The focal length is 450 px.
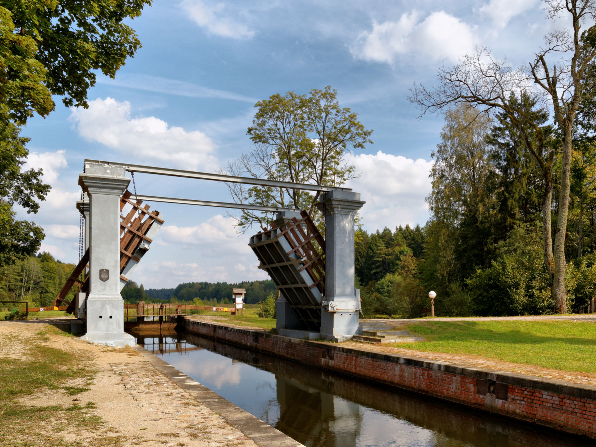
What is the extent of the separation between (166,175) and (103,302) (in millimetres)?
4001

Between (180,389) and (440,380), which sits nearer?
(180,389)

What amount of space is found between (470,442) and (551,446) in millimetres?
1127

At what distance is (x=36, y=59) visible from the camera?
847 cm

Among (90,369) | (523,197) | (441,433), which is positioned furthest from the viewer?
(523,197)

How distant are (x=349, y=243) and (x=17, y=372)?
9325 millimetres

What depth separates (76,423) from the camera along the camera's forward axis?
5113 mm

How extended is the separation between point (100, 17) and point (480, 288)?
75.3 ft

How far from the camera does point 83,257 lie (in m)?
16.4

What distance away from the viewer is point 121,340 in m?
12.8

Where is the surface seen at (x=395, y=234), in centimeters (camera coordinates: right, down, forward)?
(1661, 180, 7701)

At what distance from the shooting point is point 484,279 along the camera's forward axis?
25.1 meters

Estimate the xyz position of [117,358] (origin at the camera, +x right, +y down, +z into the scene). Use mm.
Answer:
(-4129, 3094, 10561)

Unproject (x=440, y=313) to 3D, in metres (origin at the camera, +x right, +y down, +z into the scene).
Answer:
(9.26, 5.80, 29.09)

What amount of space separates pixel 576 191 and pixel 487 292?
11.6m

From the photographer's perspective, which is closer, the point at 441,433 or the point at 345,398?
the point at 441,433

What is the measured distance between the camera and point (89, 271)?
13.3m

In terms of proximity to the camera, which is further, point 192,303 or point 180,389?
point 192,303

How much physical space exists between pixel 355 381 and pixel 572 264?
1784 cm

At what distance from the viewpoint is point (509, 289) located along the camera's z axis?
23.0 m

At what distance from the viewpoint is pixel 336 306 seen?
45.4 feet

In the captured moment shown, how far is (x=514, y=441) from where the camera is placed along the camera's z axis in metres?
6.89

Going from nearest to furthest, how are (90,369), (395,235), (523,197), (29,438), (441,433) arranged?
(29,438)
(441,433)
(90,369)
(523,197)
(395,235)
